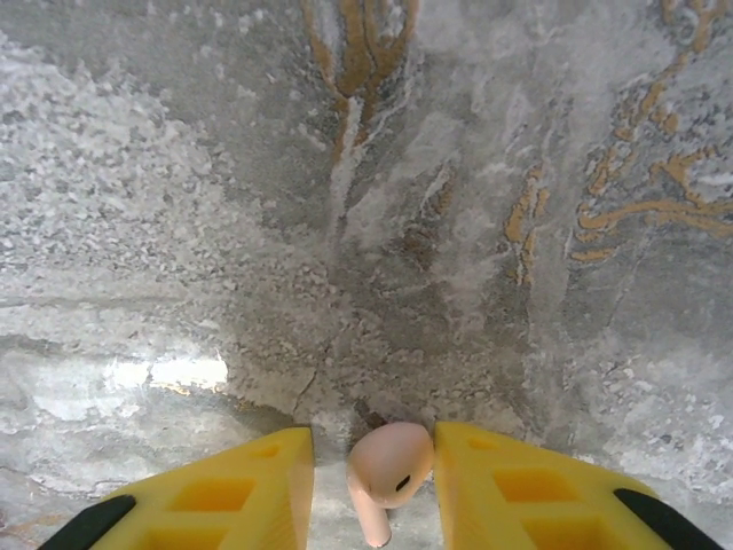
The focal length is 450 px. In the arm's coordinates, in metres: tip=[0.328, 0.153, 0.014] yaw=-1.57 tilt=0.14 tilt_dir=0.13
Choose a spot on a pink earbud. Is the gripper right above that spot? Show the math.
Pink earbud: pixel (391, 461)
Where the gripper would land: (373, 444)
Error right in the image ~ 0.003 m
Error up in the image ~ 0.002 m
Image right, in the arm's axes = (cos(yaw), sin(yaw)) = (cos(-1.57), sin(-1.57)) = (0.001, -1.000)
Image up, in the arm's axes = (-sin(yaw), cos(yaw)) = (1.000, 0.001)
Move = error right * image right + error up * image up = 0.003 * (0.001, -1.000) + 0.002 * (1.000, 0.001) = (0.002, -0.003) m
New position = tip + move = (0.328, 0.153) + (0.002, -0.003) = (0.330, 0.150) m
Length of the move = sqrt(0.002**2 + (-0.003)**2) = 0.004 m
Lined up (within 0.02 m)? 0.004 < 0.02, so yes
